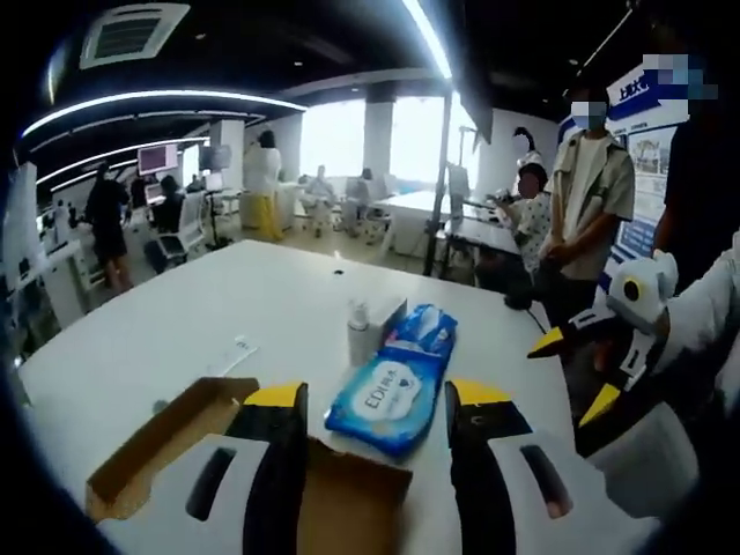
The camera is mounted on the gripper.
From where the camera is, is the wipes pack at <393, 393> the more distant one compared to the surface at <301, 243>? no
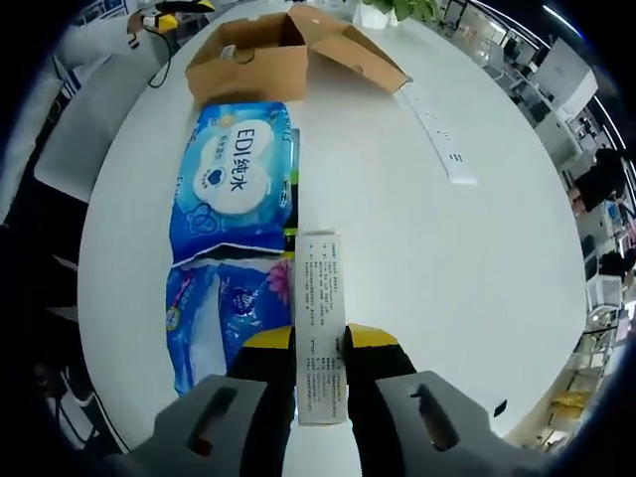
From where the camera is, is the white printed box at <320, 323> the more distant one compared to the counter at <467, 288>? no
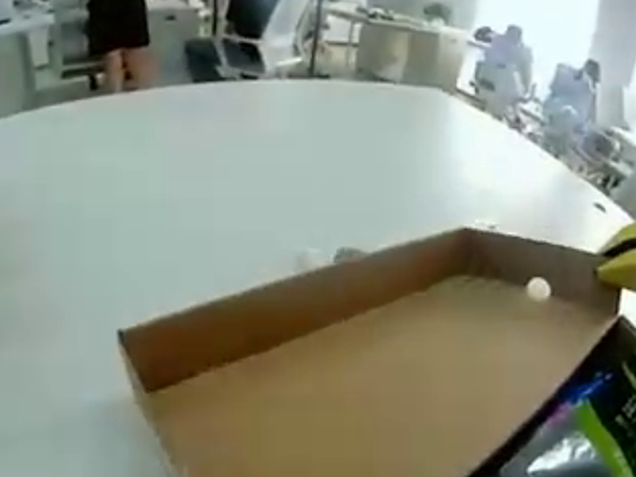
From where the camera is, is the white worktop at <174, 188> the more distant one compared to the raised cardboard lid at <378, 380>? yes
